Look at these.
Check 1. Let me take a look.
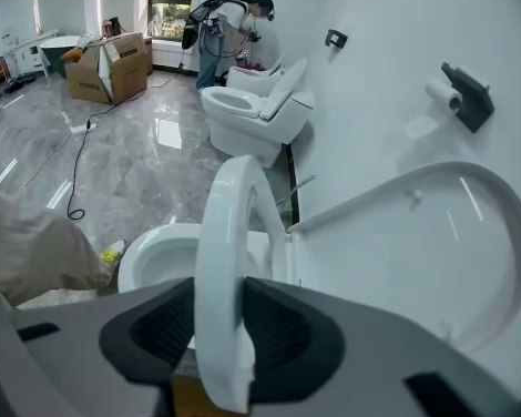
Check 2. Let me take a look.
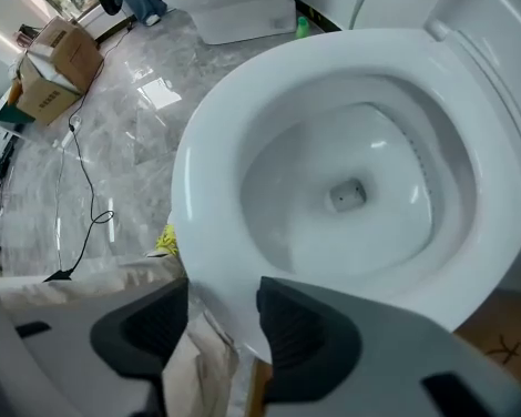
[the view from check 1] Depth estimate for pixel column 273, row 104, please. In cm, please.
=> 98 centimetres
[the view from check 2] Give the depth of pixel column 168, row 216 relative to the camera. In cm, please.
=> 58 centimetres
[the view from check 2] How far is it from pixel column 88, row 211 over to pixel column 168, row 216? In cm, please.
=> 54 centimetres
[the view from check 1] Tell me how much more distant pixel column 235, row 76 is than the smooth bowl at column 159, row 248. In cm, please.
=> 96 centimetres
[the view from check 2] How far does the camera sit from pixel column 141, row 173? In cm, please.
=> 61 centimetres
